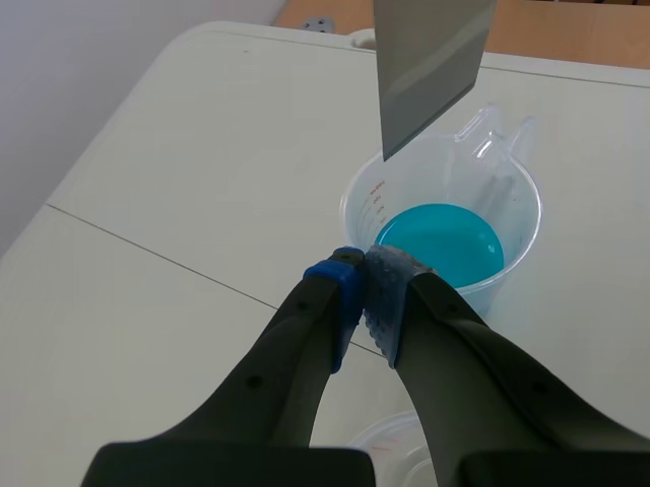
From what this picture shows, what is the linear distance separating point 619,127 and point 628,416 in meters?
0.197

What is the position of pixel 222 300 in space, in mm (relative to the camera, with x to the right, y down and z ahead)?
(-80, 38, 304)

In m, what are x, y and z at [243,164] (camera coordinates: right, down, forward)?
(-0.076, -0.078, 0.359)

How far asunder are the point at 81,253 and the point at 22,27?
302 mm

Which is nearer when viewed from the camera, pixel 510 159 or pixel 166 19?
pixel 510 159

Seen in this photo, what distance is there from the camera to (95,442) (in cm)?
28.1

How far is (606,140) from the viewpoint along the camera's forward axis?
0.920 ft

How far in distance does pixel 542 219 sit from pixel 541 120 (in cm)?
8.6

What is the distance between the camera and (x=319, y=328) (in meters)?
0.084

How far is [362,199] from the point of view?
0.226 m

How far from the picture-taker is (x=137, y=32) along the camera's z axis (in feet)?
1.871

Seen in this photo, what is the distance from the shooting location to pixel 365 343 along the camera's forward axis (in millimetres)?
262

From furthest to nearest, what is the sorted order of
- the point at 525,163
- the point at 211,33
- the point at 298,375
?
the point at 211,33, the point at 525,163, the point at 298,375

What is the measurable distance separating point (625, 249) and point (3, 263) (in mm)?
516

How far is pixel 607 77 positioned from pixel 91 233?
17.84 inches

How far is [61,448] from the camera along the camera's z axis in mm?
285

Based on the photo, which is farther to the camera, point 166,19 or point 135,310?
point 166,19

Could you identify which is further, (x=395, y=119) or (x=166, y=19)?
(x=166, y=19)

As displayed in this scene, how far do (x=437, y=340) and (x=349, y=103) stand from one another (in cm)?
31.5

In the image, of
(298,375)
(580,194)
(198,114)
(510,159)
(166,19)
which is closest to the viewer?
(298,375)

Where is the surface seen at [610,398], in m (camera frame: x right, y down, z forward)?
(0.155, 0.081, 0.217)

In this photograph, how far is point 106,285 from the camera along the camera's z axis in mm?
338

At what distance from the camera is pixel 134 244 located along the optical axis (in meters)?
0.351
